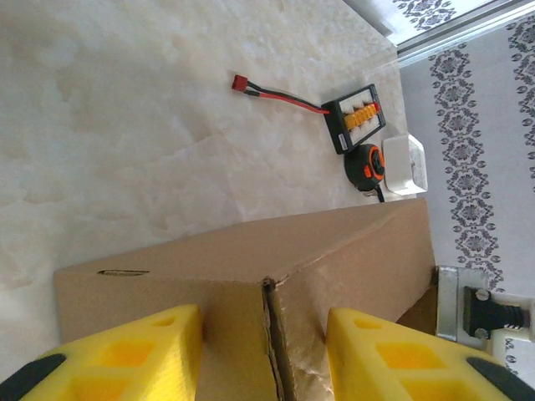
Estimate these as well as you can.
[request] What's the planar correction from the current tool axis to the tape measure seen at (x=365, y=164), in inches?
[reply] Right 5.0in, then down 2.6in.
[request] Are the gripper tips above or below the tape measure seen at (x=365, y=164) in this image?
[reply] Below.
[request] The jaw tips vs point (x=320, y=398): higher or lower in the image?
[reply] Higher.
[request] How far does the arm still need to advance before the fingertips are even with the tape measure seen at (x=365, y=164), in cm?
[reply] Roughly 32.4cm.
